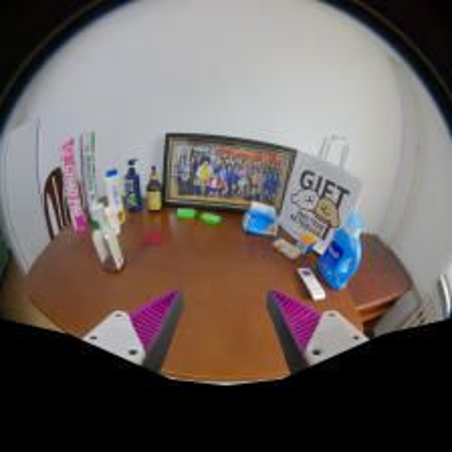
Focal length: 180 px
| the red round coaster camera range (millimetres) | 591 |
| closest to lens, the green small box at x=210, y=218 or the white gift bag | white gift bag |
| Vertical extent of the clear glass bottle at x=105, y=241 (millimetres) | 161 |
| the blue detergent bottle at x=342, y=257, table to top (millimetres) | 218 |
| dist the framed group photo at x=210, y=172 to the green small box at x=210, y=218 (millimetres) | 211 |
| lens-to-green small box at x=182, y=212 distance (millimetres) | 729 |
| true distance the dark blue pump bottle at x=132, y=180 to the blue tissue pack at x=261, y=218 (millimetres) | 558 |
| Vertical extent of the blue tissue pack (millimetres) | 100 |
